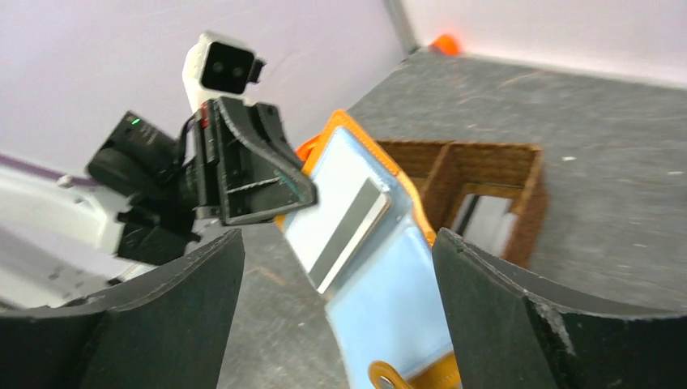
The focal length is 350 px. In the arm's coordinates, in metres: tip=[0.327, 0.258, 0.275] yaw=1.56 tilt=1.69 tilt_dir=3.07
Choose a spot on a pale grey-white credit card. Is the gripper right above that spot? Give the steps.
Pale grey-white credit card: at (344, 218)
Going straight down, the gripper lands at: (383, 294)
Offset right in the image ≈ -0.014 m
Offset up in the image ≈ 0.045 m
Image right, in the arm's axes = (cos(yaw), sin(yaw)) = (cos(1.56), sin(1.56)) = (0.011, 1.000)
Image up, in the arm's axes = (-sin(yaw), cos(yaw)) = (-1.000, 0.011)
Move = offset right * image right + offset up * image up = -0.014 * (0.011, 1.000) + 0.045 * (-1.000, 0.011) = (-0.045, -0.014) m
New position = tip + move = (0.327, 0.258) + (-0.045, -0.014) = (0.282, 0.244) m
Length of the move = sqrt((-0.045)^2 + (-0.014)^2) = 0.047 m
Lined up (within 0.02 m)? 0.047 >= 0.02, so no
